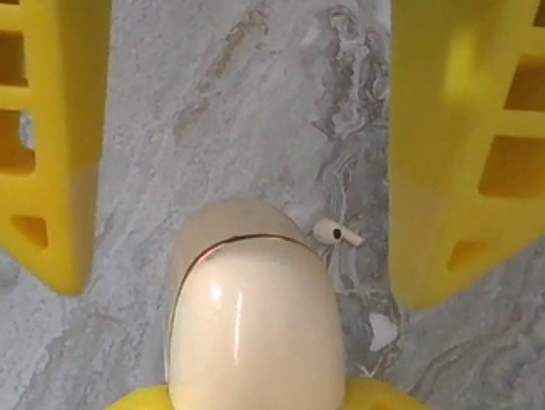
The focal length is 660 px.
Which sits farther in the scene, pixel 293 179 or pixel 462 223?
pixel 293 179

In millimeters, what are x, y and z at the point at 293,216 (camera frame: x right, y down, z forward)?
(12, 7, 394)

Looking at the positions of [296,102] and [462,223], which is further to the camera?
[296,102]

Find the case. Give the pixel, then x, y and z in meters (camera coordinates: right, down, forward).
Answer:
[256, 345], at (-0.002, 0.016, 0.077)

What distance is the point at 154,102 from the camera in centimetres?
39.6

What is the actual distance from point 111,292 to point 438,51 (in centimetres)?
28.6

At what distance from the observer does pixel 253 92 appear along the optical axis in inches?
16.40

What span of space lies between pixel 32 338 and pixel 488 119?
300mm

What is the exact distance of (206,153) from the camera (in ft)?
1.292

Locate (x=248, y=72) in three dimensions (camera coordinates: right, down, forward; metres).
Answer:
(-0.016, -0.086, 0.421)

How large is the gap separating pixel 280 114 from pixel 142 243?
122 mm

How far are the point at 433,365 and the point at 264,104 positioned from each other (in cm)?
18.7

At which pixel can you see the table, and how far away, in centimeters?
(264, 25), 43.6 centimeters

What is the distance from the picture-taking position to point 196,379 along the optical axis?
0.078 m

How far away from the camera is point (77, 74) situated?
0.290 ft

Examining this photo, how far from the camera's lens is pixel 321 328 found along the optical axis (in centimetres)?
8.0

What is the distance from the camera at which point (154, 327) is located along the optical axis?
13.82 inches

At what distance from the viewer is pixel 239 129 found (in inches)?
15.94

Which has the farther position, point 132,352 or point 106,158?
point 106,158
